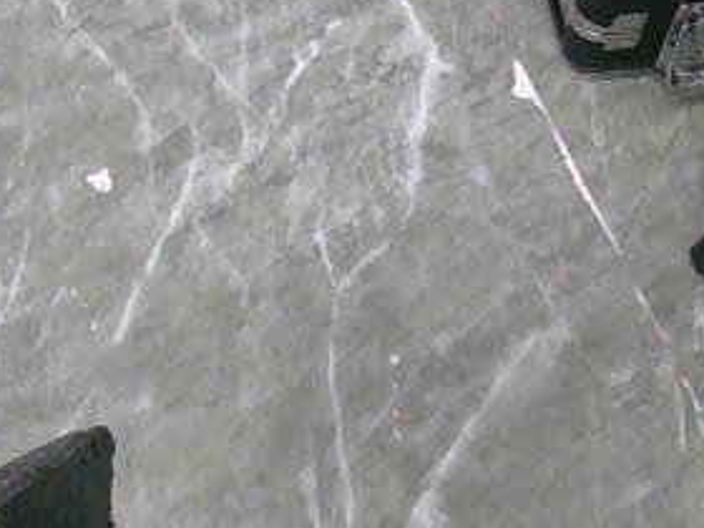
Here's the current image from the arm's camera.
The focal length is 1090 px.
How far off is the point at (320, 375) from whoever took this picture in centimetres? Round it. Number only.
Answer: 41
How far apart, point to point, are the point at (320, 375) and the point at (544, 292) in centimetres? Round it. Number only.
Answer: 9
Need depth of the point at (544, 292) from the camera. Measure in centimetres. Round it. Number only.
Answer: 42
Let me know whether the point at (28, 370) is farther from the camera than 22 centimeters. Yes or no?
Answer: yes
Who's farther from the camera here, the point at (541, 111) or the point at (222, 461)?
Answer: point at (541, 111)
